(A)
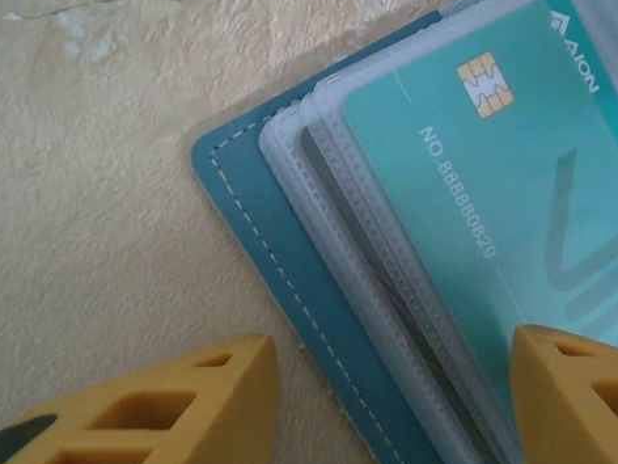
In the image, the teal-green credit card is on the right.
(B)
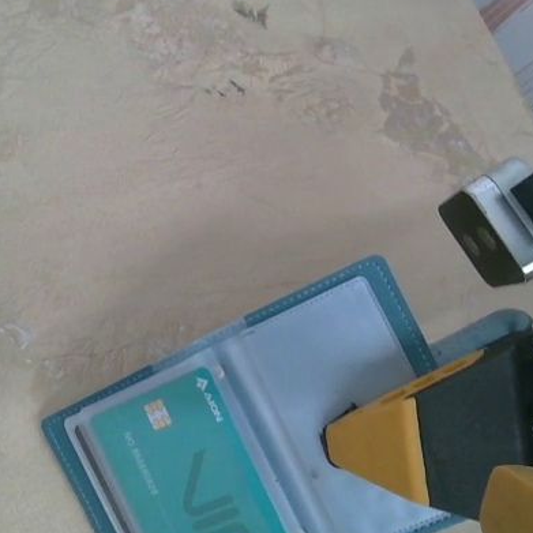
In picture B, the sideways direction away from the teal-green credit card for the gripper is right.
